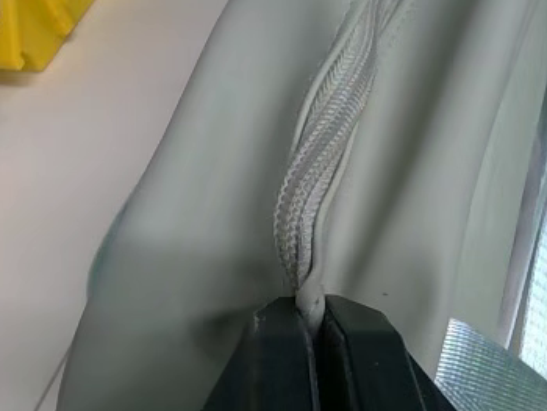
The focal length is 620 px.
Compare the depth of pixel 268,399 and pixel 405,188; which is closer to the camera?

pixel 268,399

camera to pixel 283,203 distance pls
Report lengths in inches. Round it. Write numbers in words.

four inches

Pixel 360,191 to pixel 383,407, how far? Report lengths in inches. Round it. Write numbers in words.

two inches

